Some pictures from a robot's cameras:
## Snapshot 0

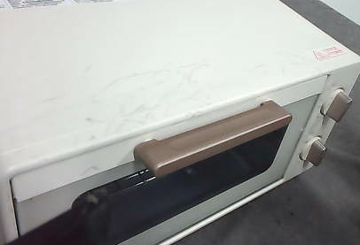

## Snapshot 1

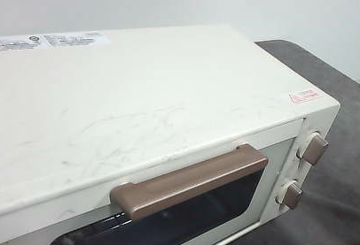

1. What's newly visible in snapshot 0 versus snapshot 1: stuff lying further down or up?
Down
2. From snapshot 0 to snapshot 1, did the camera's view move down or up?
Up
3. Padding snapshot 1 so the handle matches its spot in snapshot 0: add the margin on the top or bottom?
Bottom
